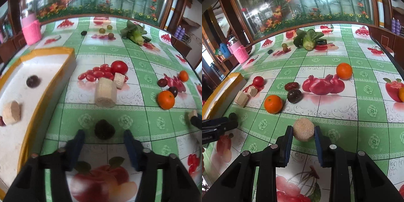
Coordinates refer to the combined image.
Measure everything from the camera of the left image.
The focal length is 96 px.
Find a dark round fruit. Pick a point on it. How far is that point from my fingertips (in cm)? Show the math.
Where the fingertips would meet: at (103, 132), depth ≈ 13.1 cm
Dark round fruit: at (104, 129), depth ≈ 11.3 cm
Ahead = object depth - fingertip depth = 11.3 - 13.1 = -1.8 cm
Right of the fingertips ≈ 0.2 cm
Down from the fingertips ≈ -0.8 cm
Distance = √(ahead² + right² + down²) = √((-1.8)² + 0.2² + (-0.8)²) = 2.0 cm
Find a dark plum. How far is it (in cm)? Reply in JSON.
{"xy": [32, 80], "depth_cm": 13.9}
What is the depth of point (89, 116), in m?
0.137
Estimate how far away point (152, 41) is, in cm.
33.1
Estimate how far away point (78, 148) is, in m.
0.090
